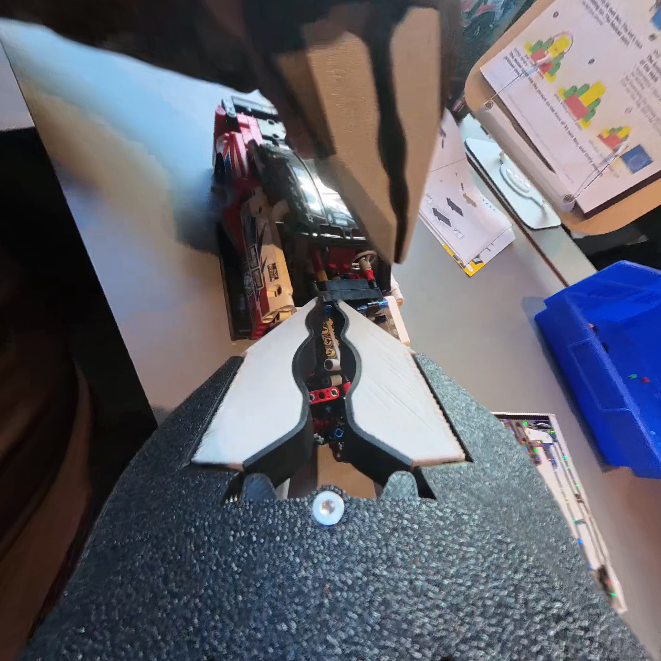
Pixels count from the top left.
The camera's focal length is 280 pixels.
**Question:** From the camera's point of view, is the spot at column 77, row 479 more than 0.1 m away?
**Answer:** yes

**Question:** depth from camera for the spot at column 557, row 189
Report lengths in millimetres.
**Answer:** 412

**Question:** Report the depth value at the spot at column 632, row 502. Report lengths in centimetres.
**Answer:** 29.8

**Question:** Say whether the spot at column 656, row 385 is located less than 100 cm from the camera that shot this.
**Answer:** yes

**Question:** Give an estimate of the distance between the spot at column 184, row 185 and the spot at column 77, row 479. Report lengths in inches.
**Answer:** 9.1

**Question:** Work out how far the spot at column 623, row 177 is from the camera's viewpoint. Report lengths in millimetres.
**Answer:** 391

